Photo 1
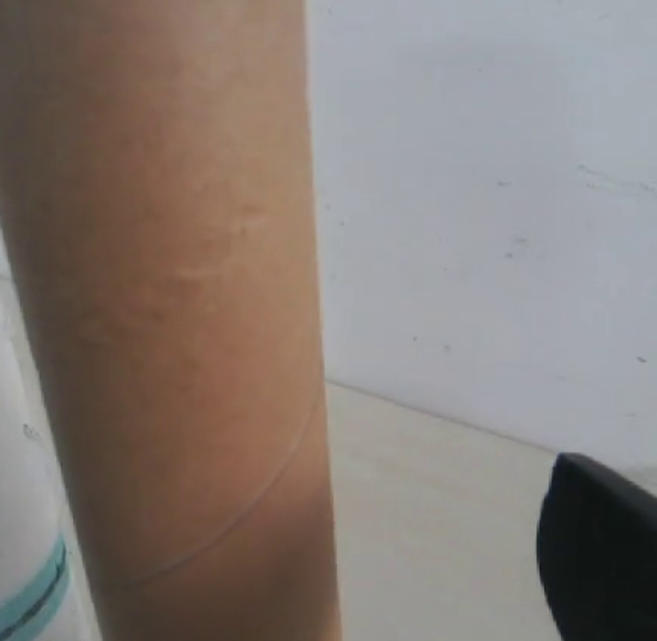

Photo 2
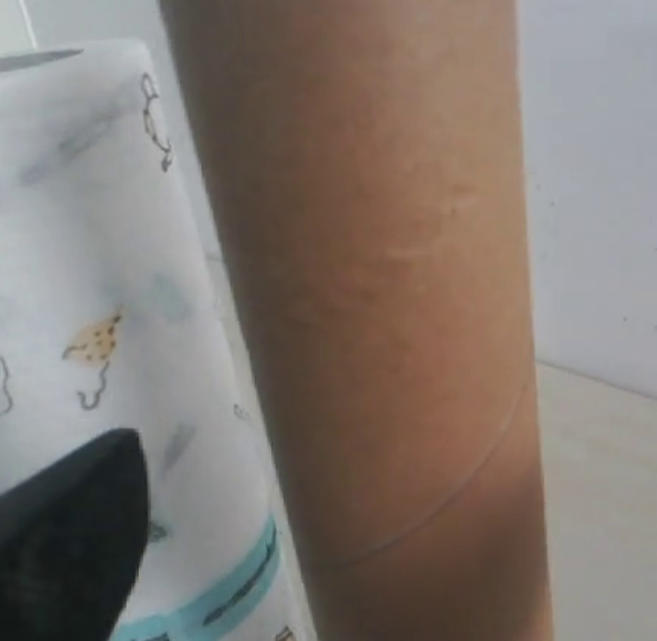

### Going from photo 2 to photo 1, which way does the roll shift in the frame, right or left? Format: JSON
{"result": "left"}

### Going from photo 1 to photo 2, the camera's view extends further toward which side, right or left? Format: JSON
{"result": "left"}

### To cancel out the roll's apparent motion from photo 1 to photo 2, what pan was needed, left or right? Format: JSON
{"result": "right"}

